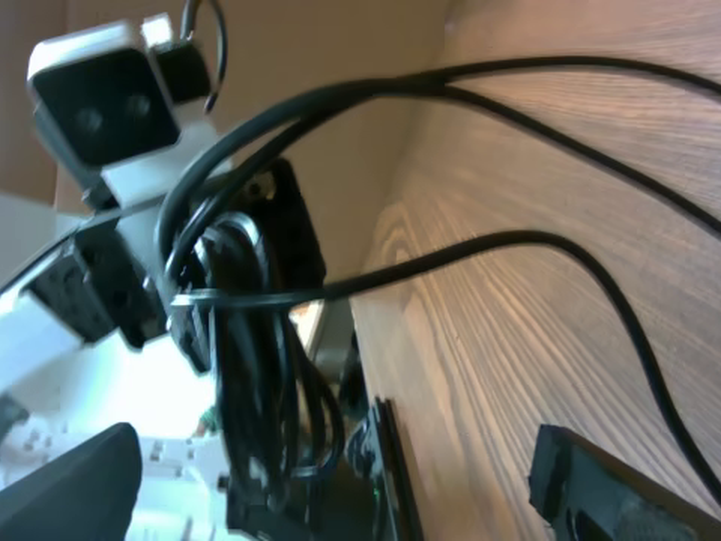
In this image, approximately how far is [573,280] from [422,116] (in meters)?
0.527

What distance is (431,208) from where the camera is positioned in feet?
2.022

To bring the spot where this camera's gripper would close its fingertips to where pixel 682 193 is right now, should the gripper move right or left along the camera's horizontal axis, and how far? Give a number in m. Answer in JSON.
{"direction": "right", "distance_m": 0.162}

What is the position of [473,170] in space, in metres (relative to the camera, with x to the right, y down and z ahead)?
(0.118, -0.104, 0.512)

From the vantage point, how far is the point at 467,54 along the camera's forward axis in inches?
24.69

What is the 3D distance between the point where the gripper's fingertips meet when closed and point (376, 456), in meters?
0.437

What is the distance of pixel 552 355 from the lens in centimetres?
30.9

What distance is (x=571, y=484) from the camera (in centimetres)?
8.4

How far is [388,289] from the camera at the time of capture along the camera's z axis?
0.717 meters

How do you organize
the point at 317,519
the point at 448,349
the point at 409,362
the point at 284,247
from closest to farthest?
the point at 284,247 → the point at 317,519 → the point at 448,349 → the point at 409,362

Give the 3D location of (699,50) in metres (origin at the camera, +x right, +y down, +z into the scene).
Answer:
(0.175, -0.114, 0.255)

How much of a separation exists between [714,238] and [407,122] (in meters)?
0.675

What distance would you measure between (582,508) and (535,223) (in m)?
0.312

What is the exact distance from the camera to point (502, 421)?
0.345 meters

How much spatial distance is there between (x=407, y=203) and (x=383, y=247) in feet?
0.353

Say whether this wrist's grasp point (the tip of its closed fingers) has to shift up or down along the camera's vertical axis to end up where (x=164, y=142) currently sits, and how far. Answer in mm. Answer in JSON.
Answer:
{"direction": "up", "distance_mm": 86}

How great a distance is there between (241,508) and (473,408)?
0.653ft

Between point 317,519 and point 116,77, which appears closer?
point 116,77

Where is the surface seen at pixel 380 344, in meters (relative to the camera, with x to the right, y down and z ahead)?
(0.028, 0.104, 0.684)

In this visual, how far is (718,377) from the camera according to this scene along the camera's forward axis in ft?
0.663

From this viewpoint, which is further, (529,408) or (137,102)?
(529,408)

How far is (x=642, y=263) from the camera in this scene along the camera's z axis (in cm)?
25.7

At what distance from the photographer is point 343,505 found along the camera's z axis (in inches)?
17.02

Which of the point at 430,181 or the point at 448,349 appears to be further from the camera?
the point at 430,181

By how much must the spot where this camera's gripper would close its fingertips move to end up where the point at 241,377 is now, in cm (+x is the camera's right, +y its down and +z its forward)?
(-3.3, -0.2, 5.1)

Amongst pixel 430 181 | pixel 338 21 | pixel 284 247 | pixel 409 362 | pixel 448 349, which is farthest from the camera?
pixel 338 21

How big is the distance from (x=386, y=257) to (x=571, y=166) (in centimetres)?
45.0
